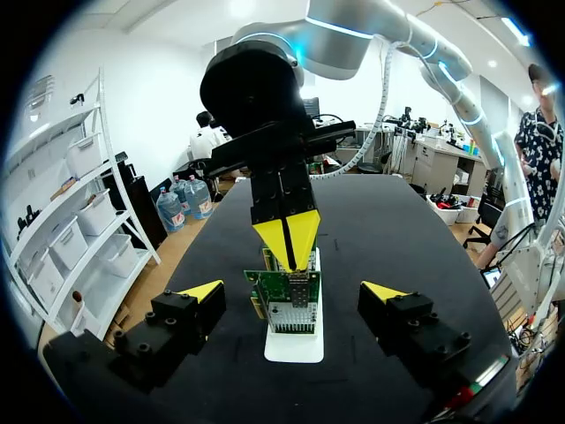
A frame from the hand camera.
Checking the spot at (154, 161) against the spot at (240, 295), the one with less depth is the spot at (240, 295).
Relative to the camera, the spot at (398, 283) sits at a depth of 28cm.
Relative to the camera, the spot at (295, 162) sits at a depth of 14cm.
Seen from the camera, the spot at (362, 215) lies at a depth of 47cm.
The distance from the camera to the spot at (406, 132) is 179cm.
